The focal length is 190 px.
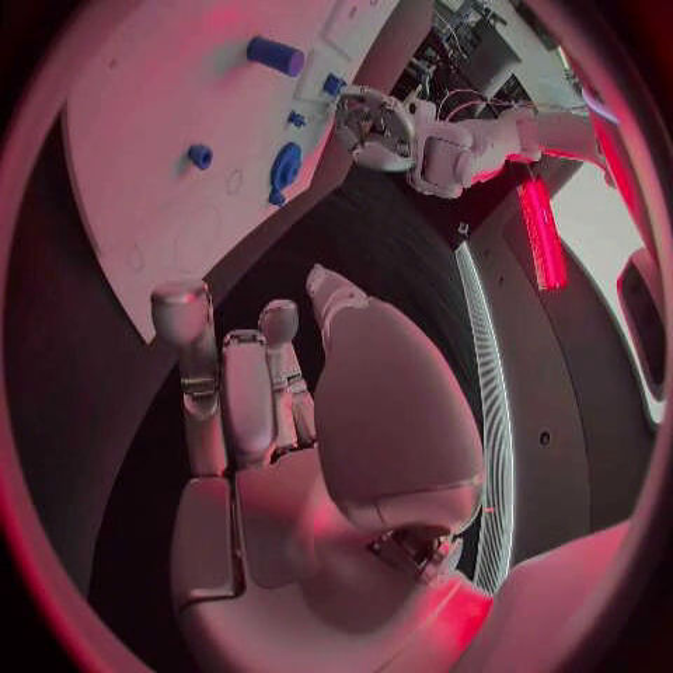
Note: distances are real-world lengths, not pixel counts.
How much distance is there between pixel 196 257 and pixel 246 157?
100mm

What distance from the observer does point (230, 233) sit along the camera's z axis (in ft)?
0.69

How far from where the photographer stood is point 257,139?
144 millimetres

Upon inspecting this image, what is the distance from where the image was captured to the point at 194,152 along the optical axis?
0.262ft

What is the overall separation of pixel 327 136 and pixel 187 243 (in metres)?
0.31

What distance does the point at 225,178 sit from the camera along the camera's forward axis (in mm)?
141

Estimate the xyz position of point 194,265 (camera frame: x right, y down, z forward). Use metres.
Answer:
(-0.153, -0.063, 0.173)

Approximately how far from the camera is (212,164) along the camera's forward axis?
0.381 feet

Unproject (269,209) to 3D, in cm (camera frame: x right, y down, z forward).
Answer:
(-10.0, -16.6, 27.3)

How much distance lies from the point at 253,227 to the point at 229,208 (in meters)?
0.08

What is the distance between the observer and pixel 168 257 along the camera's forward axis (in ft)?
0.42

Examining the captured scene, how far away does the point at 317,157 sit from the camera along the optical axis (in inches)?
12.48

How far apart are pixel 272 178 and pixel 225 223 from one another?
8.3 centimetres

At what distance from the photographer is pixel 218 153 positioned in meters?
0.11

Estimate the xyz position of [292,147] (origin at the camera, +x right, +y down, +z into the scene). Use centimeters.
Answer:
(-5.1, -19.9, 19.9)

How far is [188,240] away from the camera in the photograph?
14.3 cm
